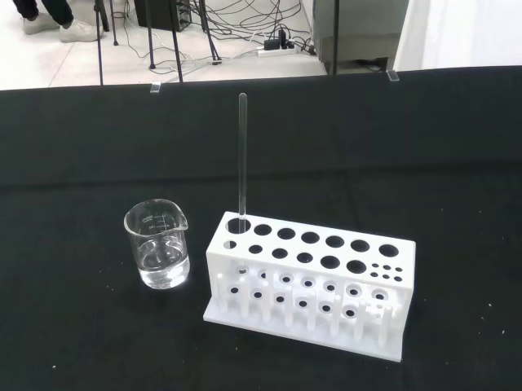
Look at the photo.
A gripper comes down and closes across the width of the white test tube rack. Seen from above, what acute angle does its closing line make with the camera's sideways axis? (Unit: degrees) 74
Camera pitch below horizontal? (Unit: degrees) 41
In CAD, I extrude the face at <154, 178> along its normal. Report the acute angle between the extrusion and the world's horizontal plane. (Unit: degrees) 90
